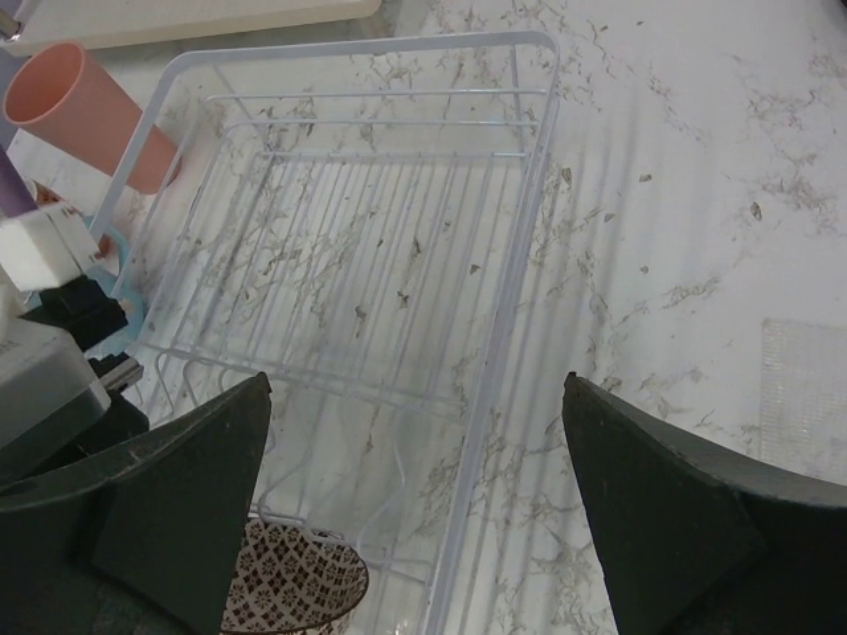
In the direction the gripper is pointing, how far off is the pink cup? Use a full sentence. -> For the fingertips to be even with the pink cup, the arm must advance 0.315m.
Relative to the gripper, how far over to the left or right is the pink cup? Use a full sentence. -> Taken left-right from the claw, the pink cup is located 0.287m to the left.
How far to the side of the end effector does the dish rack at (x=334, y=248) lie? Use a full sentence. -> Relative to the jaws, the side-to-side position of the dish rack is 0.070m to the left.
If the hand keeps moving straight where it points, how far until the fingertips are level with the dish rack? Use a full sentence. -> In the pointing direction, the distance still to close between the jaws and the dish rack is 0.248m.
